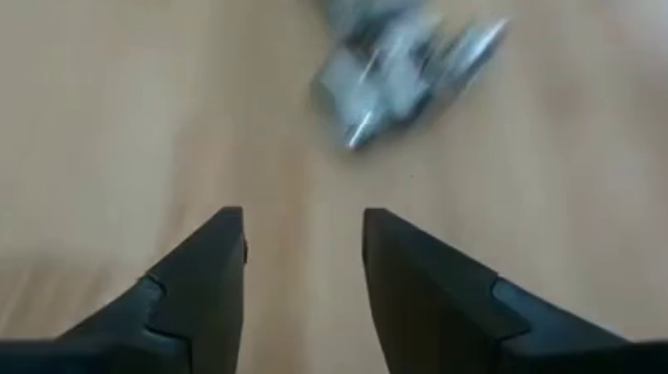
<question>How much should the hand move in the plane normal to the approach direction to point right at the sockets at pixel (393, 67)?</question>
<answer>right by 4.3 cm, up by 0.9 cm</answer>
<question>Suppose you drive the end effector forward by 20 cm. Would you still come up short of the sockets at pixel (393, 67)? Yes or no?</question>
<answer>no</answer>
